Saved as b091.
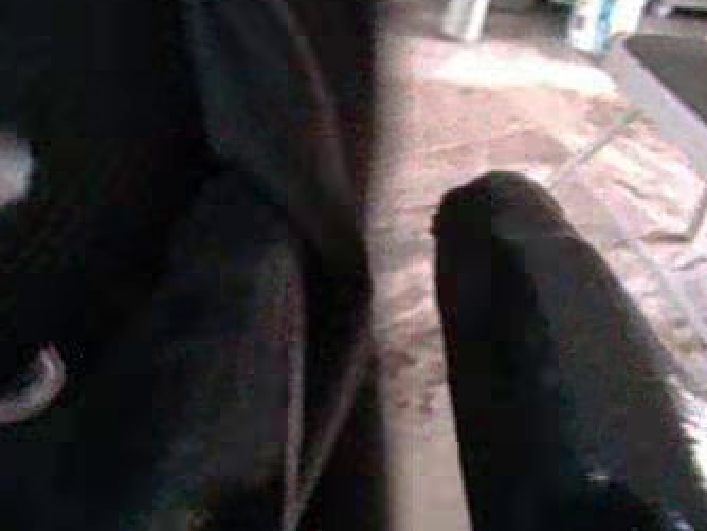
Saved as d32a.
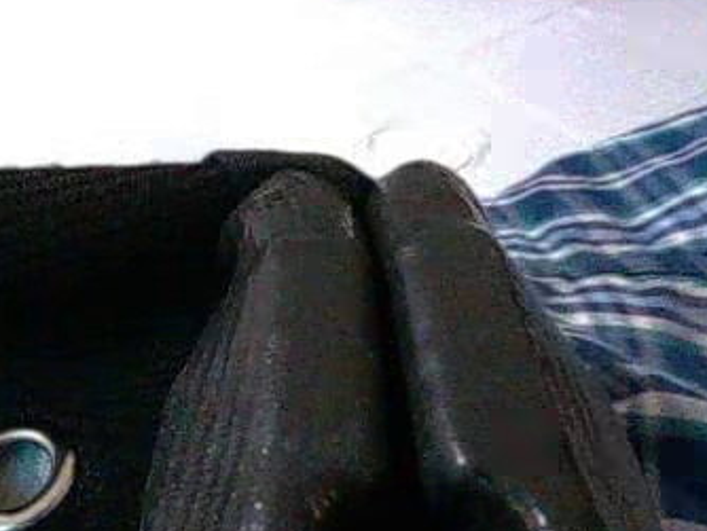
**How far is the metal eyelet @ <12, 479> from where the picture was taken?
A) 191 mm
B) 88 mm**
B

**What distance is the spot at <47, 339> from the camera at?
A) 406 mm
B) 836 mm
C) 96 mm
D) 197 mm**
C

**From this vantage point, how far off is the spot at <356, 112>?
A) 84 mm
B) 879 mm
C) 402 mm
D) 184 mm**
C

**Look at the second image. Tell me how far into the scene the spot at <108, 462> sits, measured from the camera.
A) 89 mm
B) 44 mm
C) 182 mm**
A

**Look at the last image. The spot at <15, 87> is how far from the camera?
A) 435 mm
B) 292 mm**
A

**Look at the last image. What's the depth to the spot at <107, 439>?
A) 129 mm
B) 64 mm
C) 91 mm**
C

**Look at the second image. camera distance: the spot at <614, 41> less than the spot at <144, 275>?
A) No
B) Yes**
A

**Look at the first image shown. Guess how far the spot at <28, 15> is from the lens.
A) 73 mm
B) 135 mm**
A

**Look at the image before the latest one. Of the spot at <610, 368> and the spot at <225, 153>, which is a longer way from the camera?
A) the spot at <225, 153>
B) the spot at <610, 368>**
A

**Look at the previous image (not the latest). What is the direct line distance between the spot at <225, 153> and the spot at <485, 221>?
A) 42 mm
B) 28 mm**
B

